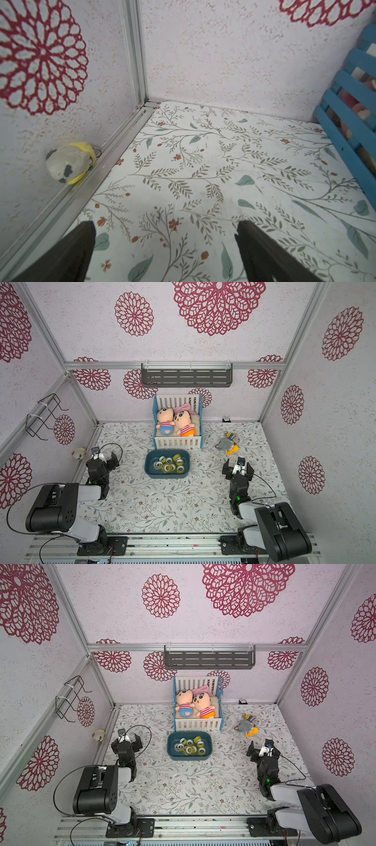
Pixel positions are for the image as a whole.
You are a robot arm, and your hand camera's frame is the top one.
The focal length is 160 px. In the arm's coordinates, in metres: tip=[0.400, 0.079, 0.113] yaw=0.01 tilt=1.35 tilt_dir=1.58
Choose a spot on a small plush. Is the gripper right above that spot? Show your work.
Small plush: pixel (70, 162)
Going straight down, the gripper lands at: (171, 277)
Gap right in the image ~ -0.163 m
Gap up in the image ~ 0.135 m
Image right, in the arm's axes = (cos(yaw), sin(yaw)) = (cos(0.01), sin(0.01)) = (1.000, 0.010)
Image up, in the arm's axes = (-sin(yaw), cos(yaw)) = (-0.010, 1.000)
Move = gap right * image right + gap up * image up = -0.163 * (1.000, 0.010) + 0.135 * (-0.010, 1.000) = (-0.164, 0.133) m
Target = tip + move = (0.400, 0.079) + (-0.164, 0.133) = (0.236, 0.212) m
Distance to move = sqrt((-0.164)**2 + 0.133**2) = 0.211 m
Lined up (within 0.02 m)? 0.211 >= 0.02, so no
